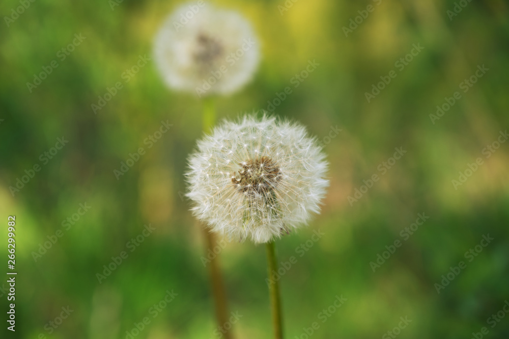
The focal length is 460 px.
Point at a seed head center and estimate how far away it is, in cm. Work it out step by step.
Pixel: (257, 176)
Edge pixels: (232, 182), (279, 170)
Apparent size = sqrt((279 - 232)^2 + (182 - 170)^2) = 49 px
Actual size ≈ 1.5 cm
Depth = focal length * actual size / apparent size = 460 * 1.5 / 49 = 14.1 cm
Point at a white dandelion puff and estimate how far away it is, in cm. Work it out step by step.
Pixel: (257, 178)
Edge pixels: (188, 192), (326, 165)
Apparent size = sqrt((326 - 188)^2 + (192 - 165)^2) = 141 px
Actual size ≈ 4.5 cm
Depth = focal length * actual size / apparent size = 460 * 4.5 / 141 = 14.7 cm
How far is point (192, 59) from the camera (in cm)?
20.7
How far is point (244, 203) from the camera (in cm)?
14.1
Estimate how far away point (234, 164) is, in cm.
14.6
